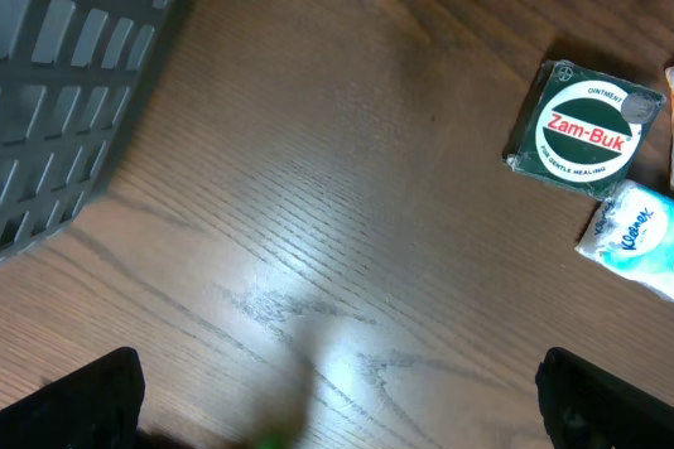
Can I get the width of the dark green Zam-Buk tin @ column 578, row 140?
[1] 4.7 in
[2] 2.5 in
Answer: 2
